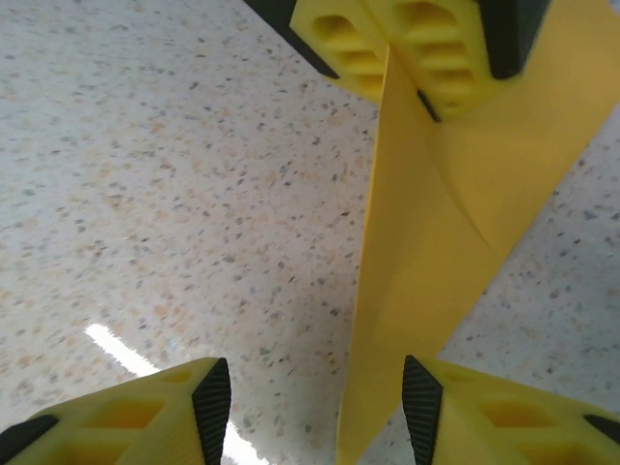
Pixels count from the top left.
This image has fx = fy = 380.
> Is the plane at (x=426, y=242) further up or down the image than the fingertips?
up
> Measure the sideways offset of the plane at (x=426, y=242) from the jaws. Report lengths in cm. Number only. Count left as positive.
-4.0
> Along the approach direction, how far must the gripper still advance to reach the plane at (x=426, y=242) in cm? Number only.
5.3
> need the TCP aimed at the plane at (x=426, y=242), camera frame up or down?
up
